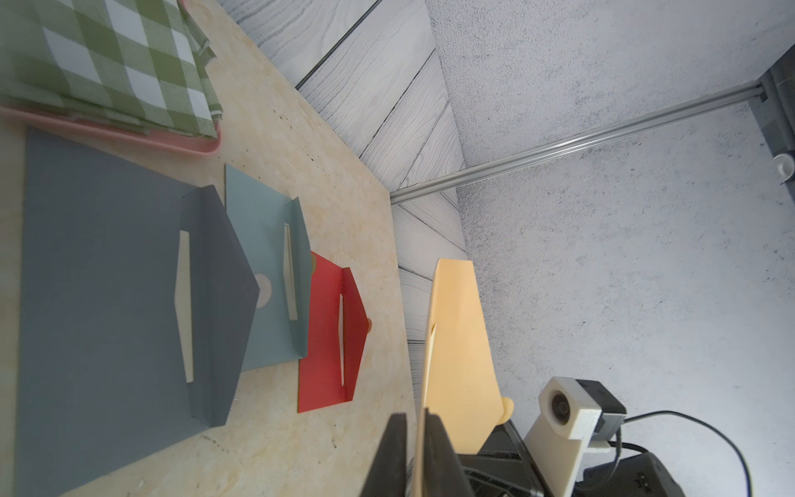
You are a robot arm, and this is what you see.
Query: For alignment with the pink tray @ x=164, y=140, is a left correction of the hand required?
Result: Yep
Query: What's the left/right, up/down, in/out move that gets the jaws onto the green check cloth @ x=100, y=61? Reply in plain English.
Result: 23.1 cm left, 12.1 cm up and 19.0 cm forward in the gripper frame.
Query: What is the depth value of the pink tray @ x=164, y=140? Reply in plain English.
Result: That's 25.3 cm.
